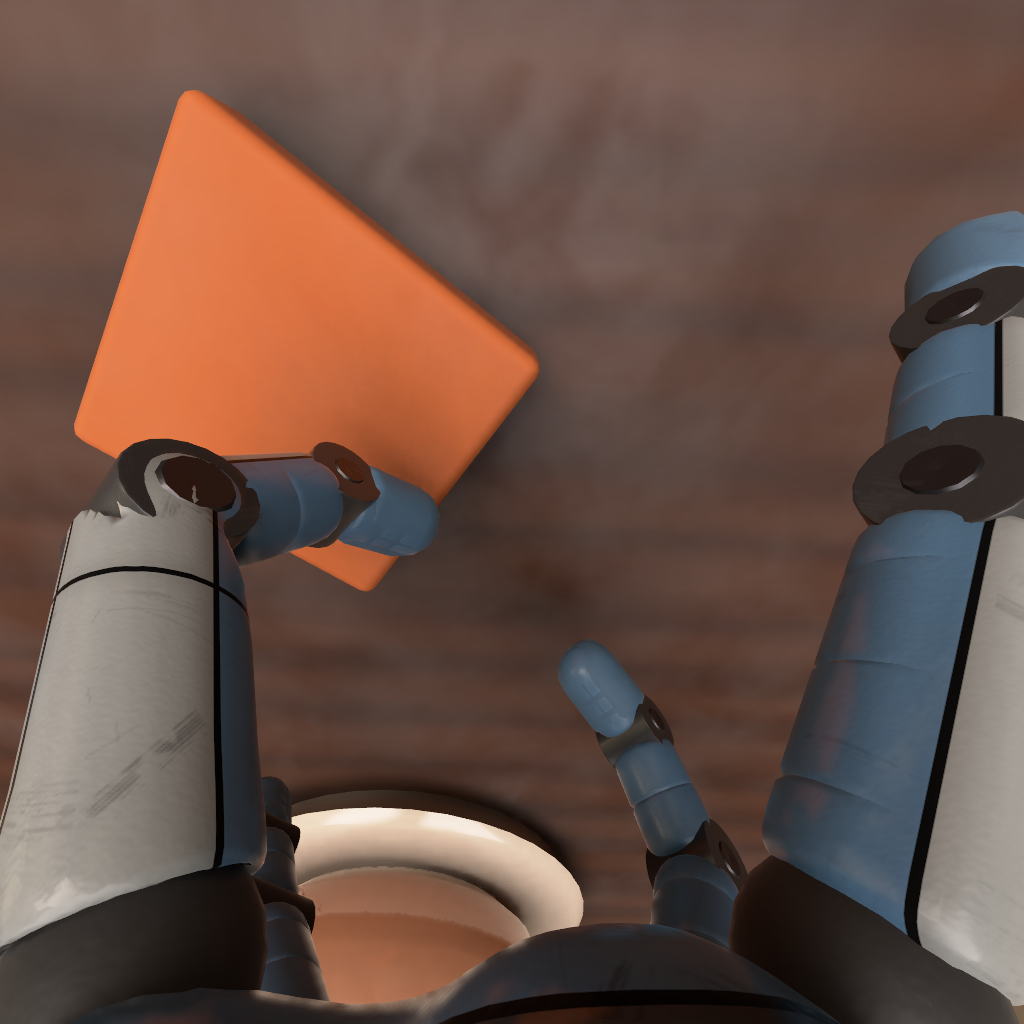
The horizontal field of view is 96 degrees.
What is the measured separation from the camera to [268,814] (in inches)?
5.48

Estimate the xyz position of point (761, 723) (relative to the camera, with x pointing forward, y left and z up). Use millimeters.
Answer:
(206, -111, -94)

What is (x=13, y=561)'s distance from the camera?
163 millimetres

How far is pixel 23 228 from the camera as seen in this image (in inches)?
4.54

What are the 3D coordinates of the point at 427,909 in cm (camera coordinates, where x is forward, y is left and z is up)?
(20.3, 3.7, -17.4)

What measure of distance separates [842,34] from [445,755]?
0.874ft

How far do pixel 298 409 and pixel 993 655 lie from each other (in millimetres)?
129

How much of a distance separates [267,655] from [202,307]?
0.438ft

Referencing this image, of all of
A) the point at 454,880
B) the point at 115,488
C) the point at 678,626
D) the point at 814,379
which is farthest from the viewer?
the point at 454,880

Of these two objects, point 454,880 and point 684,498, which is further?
point 454,880

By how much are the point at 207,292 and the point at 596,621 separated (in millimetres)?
155

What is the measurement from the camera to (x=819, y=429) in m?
0.141

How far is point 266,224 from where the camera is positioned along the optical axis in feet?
0.323

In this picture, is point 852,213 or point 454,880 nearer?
point 852,213

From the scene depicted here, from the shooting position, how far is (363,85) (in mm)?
103

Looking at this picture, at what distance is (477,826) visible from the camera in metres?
0.217

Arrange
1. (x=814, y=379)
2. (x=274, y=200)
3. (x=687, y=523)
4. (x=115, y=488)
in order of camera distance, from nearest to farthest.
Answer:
(x=115, y=488)
(x=274, y=200)
(x=814, y=379)
(x=687, y=523)

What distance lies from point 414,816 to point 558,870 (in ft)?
0.276

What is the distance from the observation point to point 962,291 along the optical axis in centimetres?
6.8

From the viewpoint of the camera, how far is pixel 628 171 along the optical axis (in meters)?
0.111

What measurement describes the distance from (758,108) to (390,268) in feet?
0.300

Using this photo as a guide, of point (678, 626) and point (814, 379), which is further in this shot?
point (678, 626)

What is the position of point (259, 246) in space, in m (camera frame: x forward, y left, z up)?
(0.100, 0.055, 0.058)
